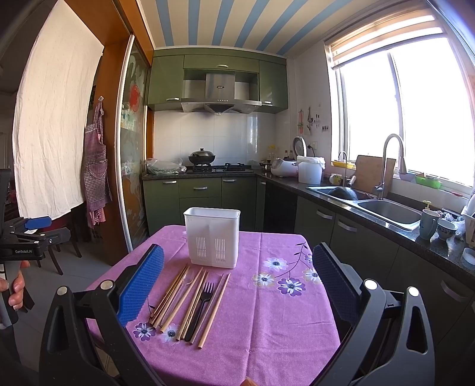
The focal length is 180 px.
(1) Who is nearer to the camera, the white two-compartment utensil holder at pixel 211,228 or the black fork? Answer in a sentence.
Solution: The black fork is nearer the lens.
